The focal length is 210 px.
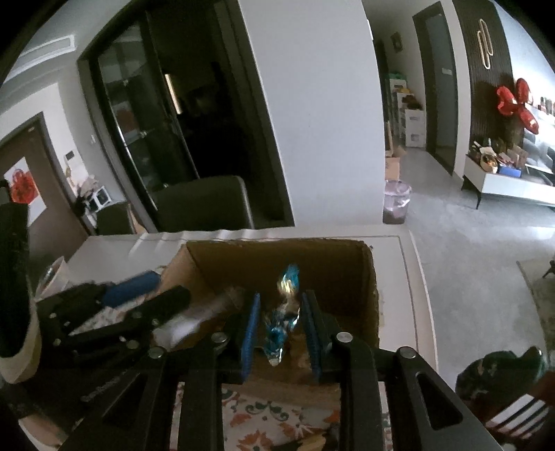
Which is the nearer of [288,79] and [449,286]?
[288,79]

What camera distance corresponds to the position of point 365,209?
1.28m

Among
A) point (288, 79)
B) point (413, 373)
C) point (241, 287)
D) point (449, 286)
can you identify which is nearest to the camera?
point (413, 373)

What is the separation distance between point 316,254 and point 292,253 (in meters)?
0.03

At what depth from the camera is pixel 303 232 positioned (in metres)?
0.47

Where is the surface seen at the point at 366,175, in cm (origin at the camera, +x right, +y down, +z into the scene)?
(48.7, -36.6, 112.1)

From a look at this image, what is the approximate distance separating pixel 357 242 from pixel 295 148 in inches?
40.41

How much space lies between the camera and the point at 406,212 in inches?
54.17

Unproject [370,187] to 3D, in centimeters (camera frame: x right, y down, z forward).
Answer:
(53.3, -30.7, 116.6)

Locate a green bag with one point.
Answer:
(500, 374)

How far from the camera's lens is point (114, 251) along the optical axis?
2.048ft

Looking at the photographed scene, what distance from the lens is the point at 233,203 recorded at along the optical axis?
0.55m

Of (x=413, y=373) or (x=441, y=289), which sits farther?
(x=441, y=289)

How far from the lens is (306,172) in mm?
1191

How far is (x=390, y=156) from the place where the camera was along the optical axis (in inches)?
53.38

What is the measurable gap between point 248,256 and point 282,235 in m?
0.23

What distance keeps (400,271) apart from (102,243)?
1085 mm

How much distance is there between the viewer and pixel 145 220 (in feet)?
5.99
